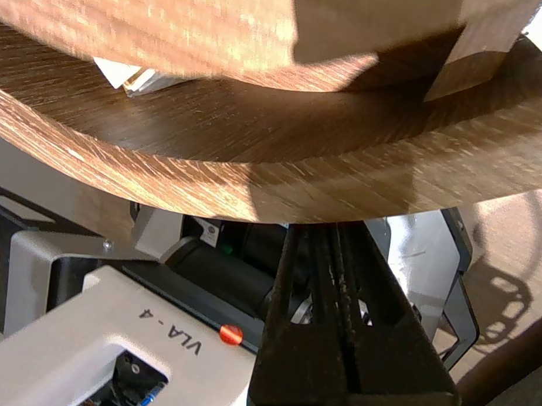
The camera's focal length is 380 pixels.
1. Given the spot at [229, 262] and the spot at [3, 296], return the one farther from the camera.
I'd go with the spot at [229, 262].
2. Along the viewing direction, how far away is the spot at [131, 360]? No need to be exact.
About 33 centimeters.
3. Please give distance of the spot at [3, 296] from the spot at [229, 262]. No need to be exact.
Looks like 24 centimeters.
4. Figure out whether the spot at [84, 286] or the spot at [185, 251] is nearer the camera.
The spot at [84, 286] is closest.
